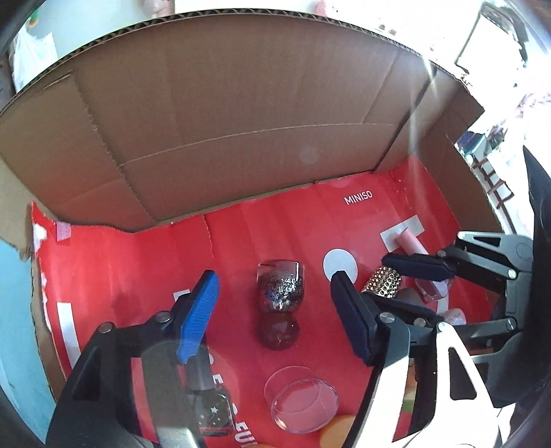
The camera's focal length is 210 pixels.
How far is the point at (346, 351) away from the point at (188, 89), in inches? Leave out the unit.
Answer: 7
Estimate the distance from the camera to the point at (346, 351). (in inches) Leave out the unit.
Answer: 5
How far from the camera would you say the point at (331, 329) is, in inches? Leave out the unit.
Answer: 5
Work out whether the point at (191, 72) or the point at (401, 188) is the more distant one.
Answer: point at (401, 188)
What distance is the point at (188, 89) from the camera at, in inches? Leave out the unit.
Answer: 3
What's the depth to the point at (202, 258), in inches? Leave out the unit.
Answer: 6
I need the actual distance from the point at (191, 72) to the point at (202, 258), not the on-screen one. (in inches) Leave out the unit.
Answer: 5
